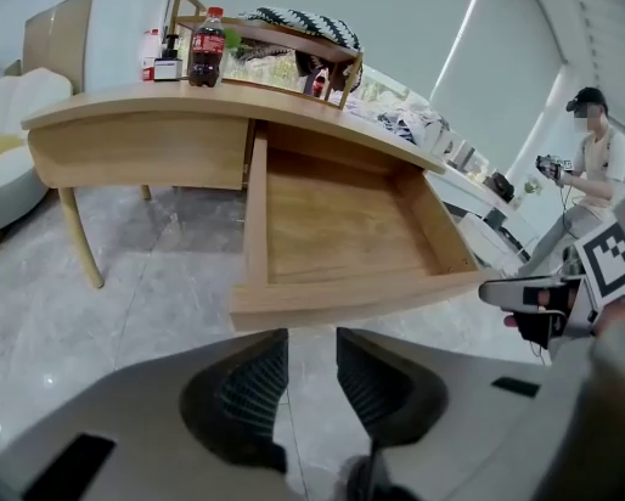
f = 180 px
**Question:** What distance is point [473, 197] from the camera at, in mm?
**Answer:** 1551 mm.

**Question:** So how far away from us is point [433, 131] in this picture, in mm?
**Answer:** 985 mm.

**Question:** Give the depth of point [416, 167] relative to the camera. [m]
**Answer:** 0.360 m.

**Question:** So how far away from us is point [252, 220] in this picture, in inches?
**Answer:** 5.6 in.

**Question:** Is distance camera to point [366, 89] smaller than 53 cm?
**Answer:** Nope.

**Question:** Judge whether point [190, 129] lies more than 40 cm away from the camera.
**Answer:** Nope.

